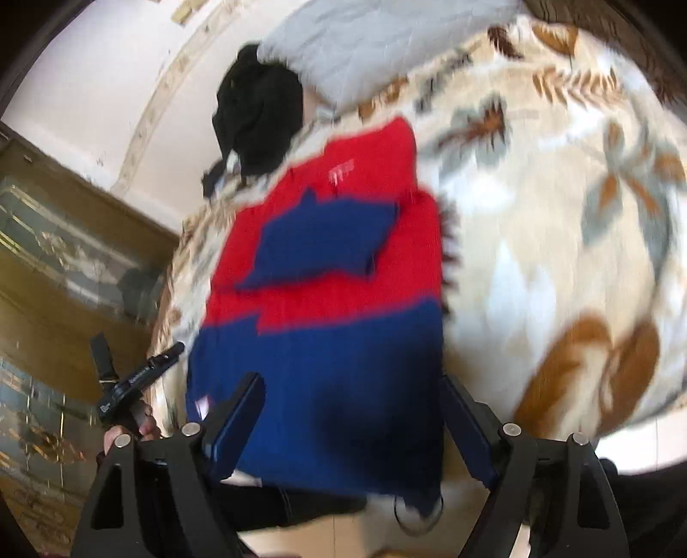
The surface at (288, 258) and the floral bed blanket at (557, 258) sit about 10.2 inches from each other.
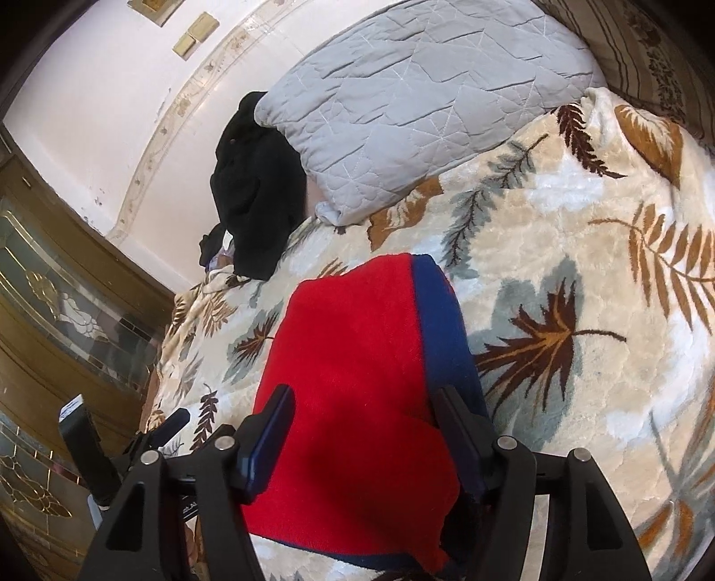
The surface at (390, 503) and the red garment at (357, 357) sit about 4.3 inches from each other.
